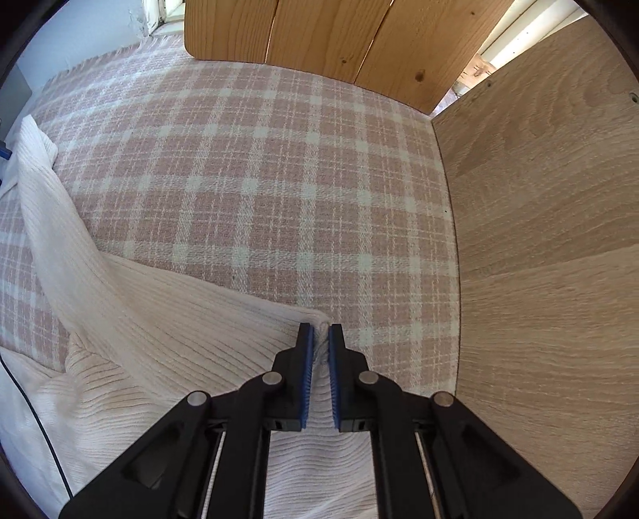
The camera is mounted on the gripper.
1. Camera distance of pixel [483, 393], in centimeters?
Pixel [483, 393] sits about 16.8 cm away.
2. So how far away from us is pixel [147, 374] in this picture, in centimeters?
Maybe 13.3 cm.
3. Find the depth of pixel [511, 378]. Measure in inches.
Its depth is about 5.7 in.
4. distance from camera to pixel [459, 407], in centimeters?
The camera is 6.0 cm from pixel [459, 407].
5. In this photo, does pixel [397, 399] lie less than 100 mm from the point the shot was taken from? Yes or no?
yes
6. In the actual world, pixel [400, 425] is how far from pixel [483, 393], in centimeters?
Around 18.6 cm.
